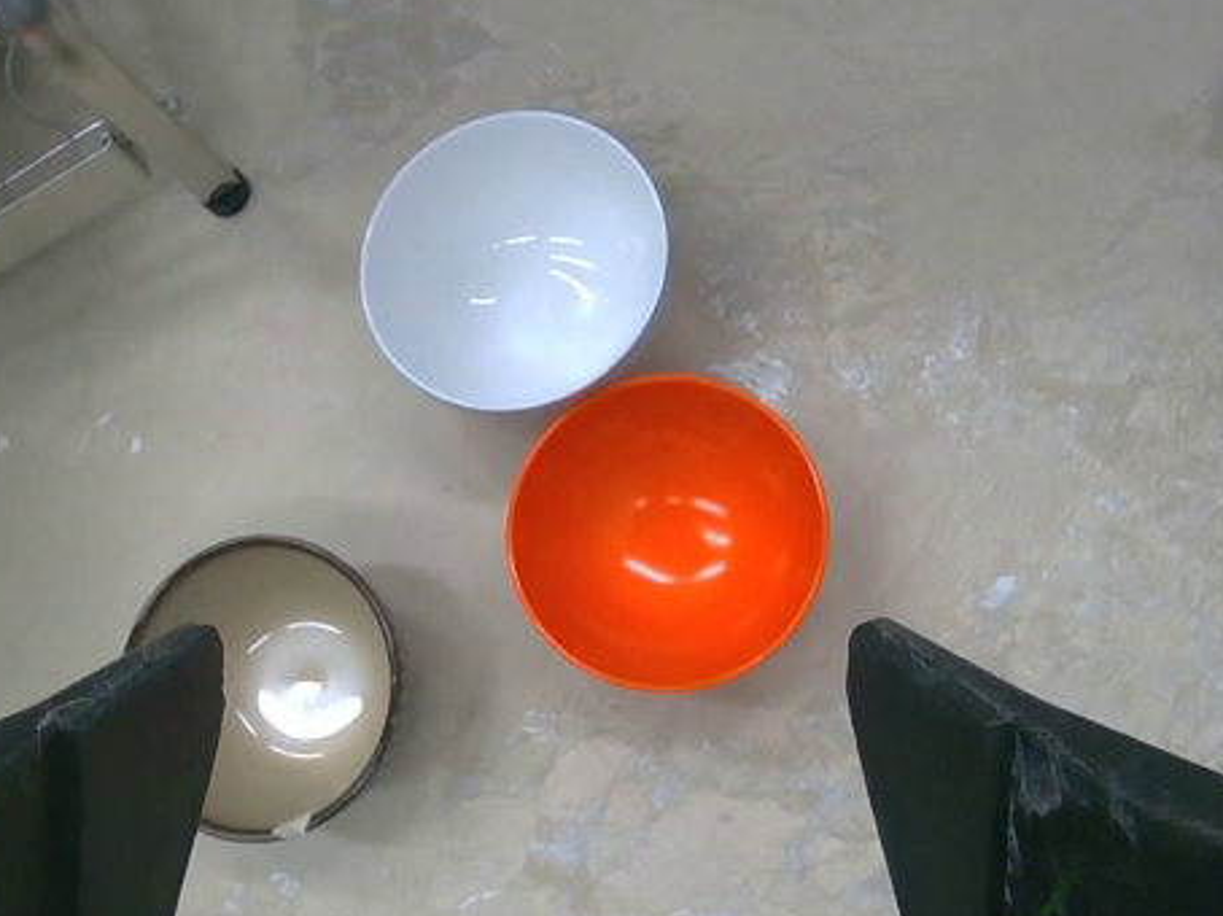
<question>For my lab report, what is the width of the white bowl at 513,254?
[A] 0.08 m
[B] 0.12 m
[C] 0.05 m</question>
<answer>[B] 0.12 m</answer>
<question>What is the depth value of the orange bowl at 669,537?
[A] 0.59 m
[B] 0.19 m
[C] 0.41 m
[D] 0.28 m</question>
<answer>[C] 0.41 m</answer>
<question>Edge to edge, how wide is the orange bowl at 669,537?
[A] 0.25 m
[B] 0.11 m
[C] 0.17 m
[D] 0.36 m</question>
<answer>[B] 0.11 m</answer>
<question>What is the true 3D distance from the orange bowl at 669,537 to the brown bowl at 311,639?
[A] 0.32 m
[B] 0.16 m</question>
<answer>[B] 0.16 m</answer>
